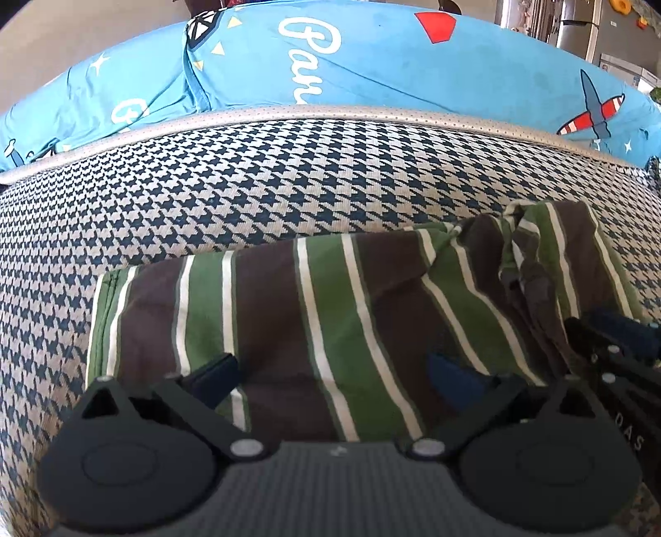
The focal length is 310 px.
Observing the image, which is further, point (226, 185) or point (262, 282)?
point (226, 185)

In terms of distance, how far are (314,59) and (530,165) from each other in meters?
0.31

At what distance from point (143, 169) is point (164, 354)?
0.849 feet

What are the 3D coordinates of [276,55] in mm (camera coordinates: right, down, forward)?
(-82, -308, 322)

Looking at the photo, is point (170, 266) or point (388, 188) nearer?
point (170, 266)

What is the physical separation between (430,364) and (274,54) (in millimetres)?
412

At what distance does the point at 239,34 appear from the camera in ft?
0.98

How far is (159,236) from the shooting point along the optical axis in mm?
223

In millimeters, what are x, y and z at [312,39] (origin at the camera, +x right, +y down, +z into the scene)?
(-32, -324, 311)

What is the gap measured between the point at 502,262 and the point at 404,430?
119mm

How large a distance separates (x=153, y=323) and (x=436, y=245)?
178mm

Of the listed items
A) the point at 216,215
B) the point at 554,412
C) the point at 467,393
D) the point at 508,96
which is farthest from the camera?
the point at 508,96

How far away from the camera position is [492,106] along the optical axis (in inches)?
13.76

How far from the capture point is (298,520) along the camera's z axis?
41 mm

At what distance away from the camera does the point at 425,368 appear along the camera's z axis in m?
0.14

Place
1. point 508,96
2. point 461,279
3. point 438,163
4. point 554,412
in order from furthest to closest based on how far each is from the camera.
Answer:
1. point 508,96
2. point 438,163
3. point 461,279
4. point 554,412

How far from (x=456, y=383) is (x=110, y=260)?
267mm

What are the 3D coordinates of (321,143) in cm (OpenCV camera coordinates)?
(-1.7, -14.9, 29.9)

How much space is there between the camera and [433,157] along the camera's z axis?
286 mm

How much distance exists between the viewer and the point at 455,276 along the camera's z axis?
0.18 meters

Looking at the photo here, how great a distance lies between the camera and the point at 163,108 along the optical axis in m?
0.35

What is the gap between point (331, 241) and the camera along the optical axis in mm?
191

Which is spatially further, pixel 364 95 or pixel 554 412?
pixel 364 95
